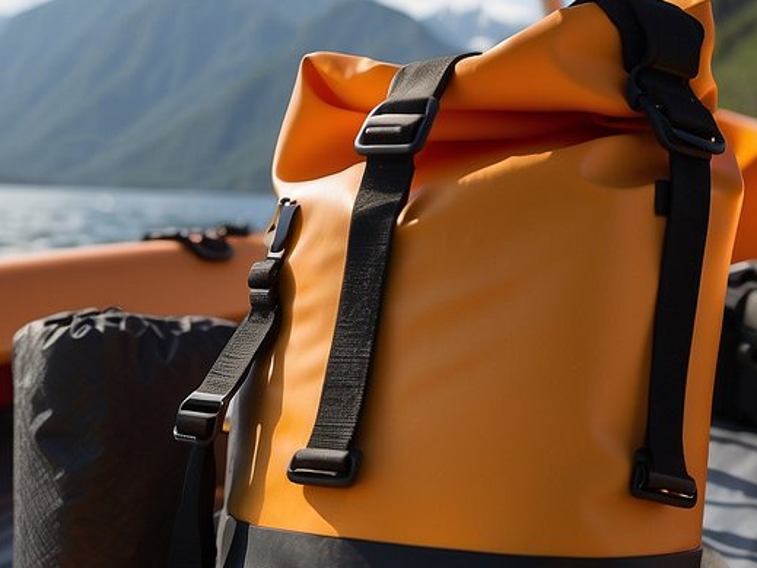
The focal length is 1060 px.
Prompt: Report the depth value at the orange dry bag seen at (463,413). In centimeters, please.
Response: 54.2

Prompt: In terms of distance to the camera, which is greater: the small black pouch seen at (95,479) or the black strap loop seen at (686,215)?
Response: small black pouch

Prompt: Distance between the orange dry bag seen at (463,413) and the black strap loop seen at (686,215) please
In centimeters, please.
Response: 15.7

